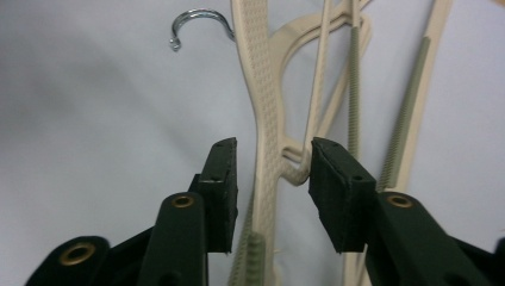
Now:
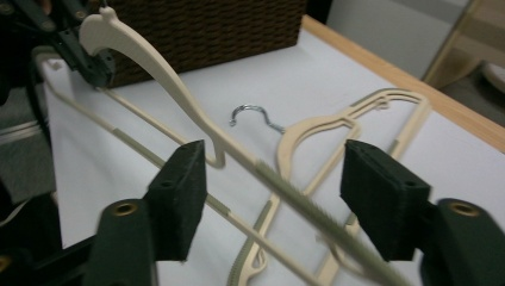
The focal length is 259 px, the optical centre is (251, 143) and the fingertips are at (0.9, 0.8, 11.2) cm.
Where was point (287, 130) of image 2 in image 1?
[268, 42]
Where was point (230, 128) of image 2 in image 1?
[174, 54]
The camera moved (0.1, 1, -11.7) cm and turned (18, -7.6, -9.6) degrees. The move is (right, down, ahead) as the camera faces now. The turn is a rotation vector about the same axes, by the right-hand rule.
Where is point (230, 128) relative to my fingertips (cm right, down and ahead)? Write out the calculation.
Same point in image 1: (174, 54)
Lens distortion: small
Corrected for the turn = (174, 54) rotated by (-18, 7.6, 9.6) degrees = (222, 132)
Parallax in x = 222 - 230 = -8 px, too small to triangulate
Depth ≈ 34.4 cm
Right of the camera = (x - centre x) · depth / focal length = (230 - 251) · 34.4 / 259 = -2.8 cm
Down from the camera = (y - centre y) · depth / focal length = (128 - 143) · 34.4 / 259 = -2.0 cm
Offset = (right, down, depth) - fingertips = (-2.8, -2.0, 34.4) - (0.9, 0.8, 11.2) = (-3.7, -2.8, 23.2) cm
Between the fingers? no
